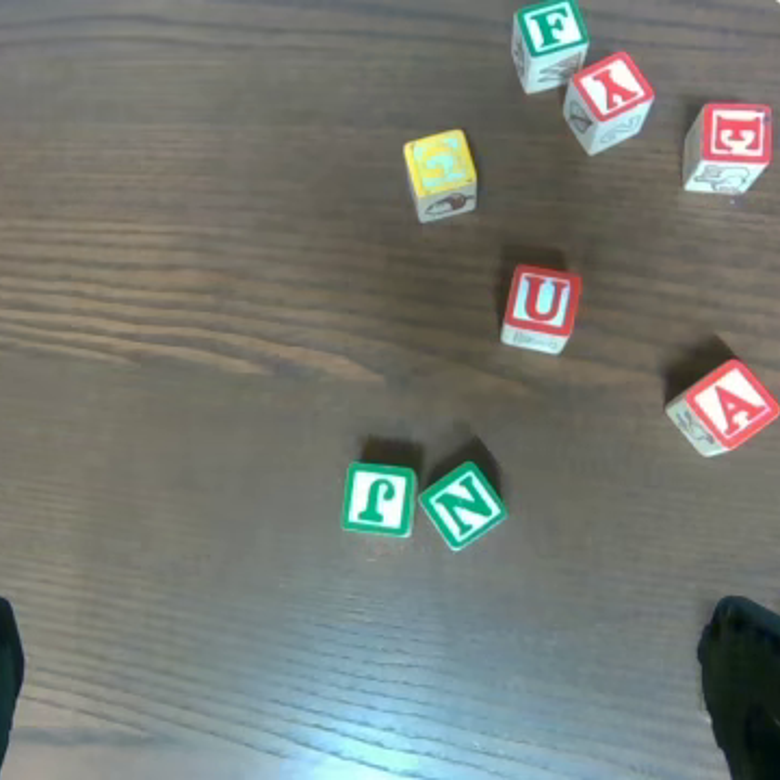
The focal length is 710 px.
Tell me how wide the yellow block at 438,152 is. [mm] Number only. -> 29
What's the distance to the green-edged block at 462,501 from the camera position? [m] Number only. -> 0.309
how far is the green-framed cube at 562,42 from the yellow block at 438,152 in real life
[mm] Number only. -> 84
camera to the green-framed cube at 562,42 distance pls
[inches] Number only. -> 13.6
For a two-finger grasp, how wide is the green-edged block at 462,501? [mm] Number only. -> 28
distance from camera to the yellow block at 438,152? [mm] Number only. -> 343
